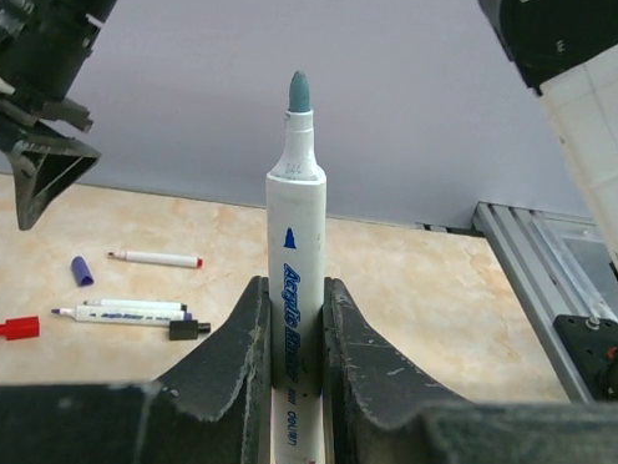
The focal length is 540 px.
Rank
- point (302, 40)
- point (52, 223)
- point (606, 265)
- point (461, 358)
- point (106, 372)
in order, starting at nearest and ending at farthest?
point (106, 372)
point (461, 358)
point (52, 223)
point (302, 40)
point (606, 265)

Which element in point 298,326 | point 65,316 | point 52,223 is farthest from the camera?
point 52,223

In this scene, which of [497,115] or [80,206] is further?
[497,115]

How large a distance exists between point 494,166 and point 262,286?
0.62 metres

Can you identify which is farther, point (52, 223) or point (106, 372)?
point (52, 223)

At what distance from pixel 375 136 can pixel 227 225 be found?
0.22 meters

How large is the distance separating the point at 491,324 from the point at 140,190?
443 millimetres

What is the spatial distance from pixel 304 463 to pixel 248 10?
537mm

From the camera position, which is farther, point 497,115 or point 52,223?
point 497,115

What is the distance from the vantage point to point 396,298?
53.7cm

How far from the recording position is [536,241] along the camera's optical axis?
2.198 ft

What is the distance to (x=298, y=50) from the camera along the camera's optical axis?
602 mm

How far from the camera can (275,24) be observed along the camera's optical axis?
58.6cm

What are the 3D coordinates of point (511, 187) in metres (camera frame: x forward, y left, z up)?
(0.718, -0.269, 0.059)

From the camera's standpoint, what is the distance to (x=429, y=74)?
2.052 ft

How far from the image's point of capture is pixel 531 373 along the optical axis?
1.598 feet

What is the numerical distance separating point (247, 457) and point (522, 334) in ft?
1.69

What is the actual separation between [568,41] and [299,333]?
0.24 metres

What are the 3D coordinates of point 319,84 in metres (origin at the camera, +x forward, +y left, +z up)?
(0.626, -0.012, 0.172)

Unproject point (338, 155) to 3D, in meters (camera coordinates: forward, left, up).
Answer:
(0.679, -0.037, 0.097)

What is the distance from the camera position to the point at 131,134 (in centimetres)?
65.0

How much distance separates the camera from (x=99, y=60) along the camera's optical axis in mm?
601

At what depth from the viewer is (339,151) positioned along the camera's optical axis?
0.68 metres
